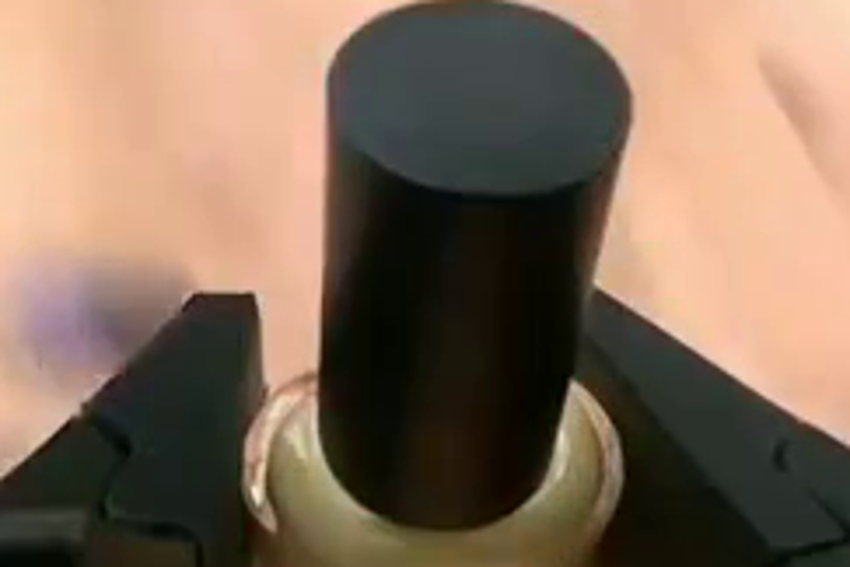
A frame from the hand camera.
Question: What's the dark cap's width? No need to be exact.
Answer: 15 mm

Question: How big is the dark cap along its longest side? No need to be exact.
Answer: 34 mm

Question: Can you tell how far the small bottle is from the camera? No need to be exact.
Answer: 71 mm

